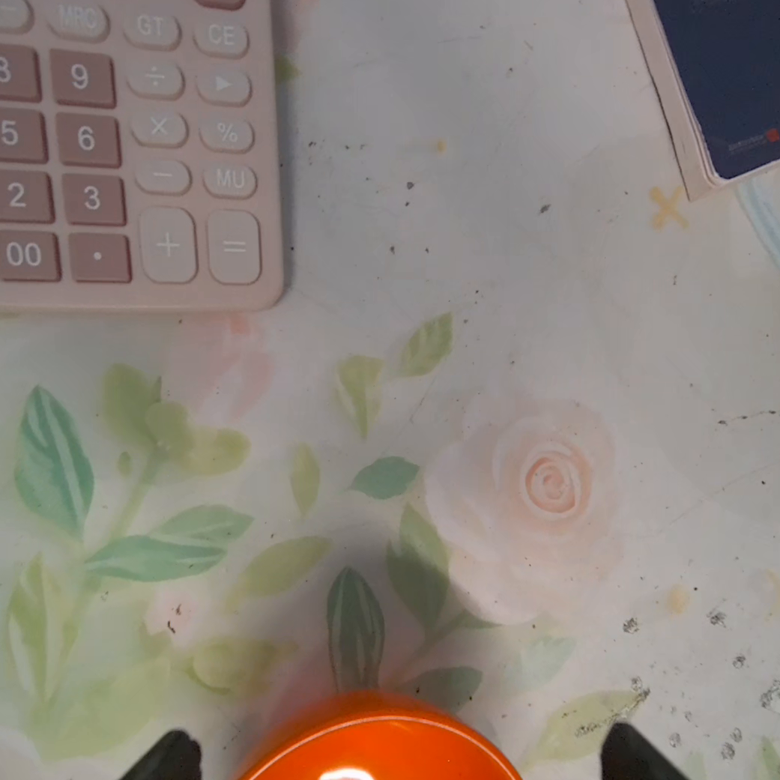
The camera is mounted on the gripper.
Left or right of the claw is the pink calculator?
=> left
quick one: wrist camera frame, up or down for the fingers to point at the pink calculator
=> up
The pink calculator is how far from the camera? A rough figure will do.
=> around 16 centimetres
